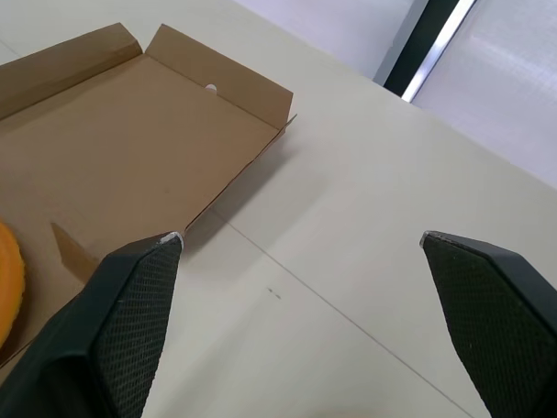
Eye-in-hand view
more distant: the surface at [290, 311] or the surface at [129, 85] - the surface at [129, 85]
more distant: the surface at [217, 60] or the surface at [533, 94] - the surface at [533, 94]
more distant: the surface at [473, 29] or the surface at [128, 373] - the surface at [473, 29]
viewer distance to the surface at [163, 197] - 27.6 cm
